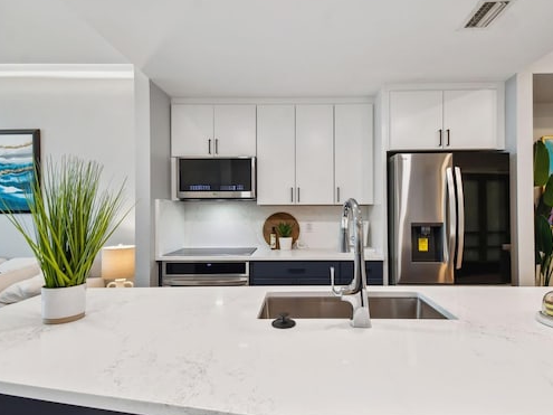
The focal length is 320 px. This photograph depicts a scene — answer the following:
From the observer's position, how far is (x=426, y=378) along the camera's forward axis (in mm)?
705

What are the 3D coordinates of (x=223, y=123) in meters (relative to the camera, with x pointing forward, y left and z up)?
(3.03, 0.49, 0.79)

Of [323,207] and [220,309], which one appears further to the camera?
[323,207]

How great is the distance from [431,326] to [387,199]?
5.95 ft

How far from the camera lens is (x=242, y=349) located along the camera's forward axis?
88cm

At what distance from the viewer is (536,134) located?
120 inches

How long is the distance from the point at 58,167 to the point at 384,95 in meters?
3.28

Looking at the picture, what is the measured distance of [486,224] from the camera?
96.7 inches

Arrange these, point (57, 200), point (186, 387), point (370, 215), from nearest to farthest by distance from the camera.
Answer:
point (186, 387), point (57, 200), point (370, 215)

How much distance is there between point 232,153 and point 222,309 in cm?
199

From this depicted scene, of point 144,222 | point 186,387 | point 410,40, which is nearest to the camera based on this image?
point 186,387

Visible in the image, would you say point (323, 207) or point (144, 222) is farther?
point (323, 207)

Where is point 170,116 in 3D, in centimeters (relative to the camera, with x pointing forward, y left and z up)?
(305, 99, 85)

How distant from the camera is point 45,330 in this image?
107 cm

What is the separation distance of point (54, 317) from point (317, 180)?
7.49 ft

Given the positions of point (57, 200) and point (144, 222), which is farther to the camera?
point (144, 222)

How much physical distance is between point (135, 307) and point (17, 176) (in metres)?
3.23

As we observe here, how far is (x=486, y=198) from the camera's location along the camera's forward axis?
8.08 ft

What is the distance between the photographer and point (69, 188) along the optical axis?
1.10 meters

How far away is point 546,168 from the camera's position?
8.60ft

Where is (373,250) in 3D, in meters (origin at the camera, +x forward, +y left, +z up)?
(2.97, -0.92, -0.40)

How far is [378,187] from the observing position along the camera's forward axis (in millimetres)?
2827

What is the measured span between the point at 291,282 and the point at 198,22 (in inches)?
79.0
